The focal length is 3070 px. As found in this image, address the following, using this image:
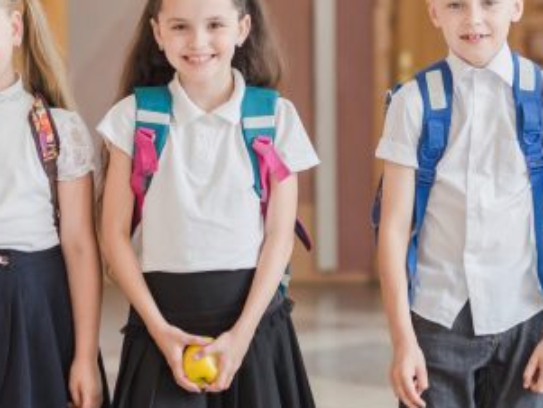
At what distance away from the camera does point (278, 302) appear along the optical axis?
4.98 m

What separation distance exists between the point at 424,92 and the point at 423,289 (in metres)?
0.31

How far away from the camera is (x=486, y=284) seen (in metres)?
4.75

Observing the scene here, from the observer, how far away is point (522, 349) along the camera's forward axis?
15.8 feet

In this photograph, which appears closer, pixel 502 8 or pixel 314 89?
pixel 502 8

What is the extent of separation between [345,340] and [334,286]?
9.86 ft

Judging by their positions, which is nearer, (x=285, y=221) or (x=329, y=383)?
(x=285, y=221)

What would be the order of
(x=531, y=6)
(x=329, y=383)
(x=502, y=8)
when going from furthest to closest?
(x=531, y=6)
(x=329, y=383)
(x=502, y=8)

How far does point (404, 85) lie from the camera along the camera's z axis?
4811mm

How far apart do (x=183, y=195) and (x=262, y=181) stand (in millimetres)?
150

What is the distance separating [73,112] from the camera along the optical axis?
5.06m

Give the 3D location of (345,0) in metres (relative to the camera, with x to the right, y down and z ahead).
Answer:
(0.35, -0.97, 14.75)

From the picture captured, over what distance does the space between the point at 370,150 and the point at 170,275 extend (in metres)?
10.0

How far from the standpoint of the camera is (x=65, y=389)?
16.2 ft

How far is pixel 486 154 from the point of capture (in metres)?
4.76

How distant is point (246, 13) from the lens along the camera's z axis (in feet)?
16.2

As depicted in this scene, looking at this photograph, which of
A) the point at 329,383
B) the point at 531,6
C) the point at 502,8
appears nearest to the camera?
the point at 502,8

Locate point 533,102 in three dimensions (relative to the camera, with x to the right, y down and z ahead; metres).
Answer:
(0.41, -0.16, 4.77)

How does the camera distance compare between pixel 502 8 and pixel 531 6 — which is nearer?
pixel 502 8

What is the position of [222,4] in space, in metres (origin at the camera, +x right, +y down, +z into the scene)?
(-0.08, -0.31, 4.82)

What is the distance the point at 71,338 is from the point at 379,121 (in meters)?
9.83

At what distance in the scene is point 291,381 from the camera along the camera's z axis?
4.96 meters

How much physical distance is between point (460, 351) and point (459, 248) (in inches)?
6.3
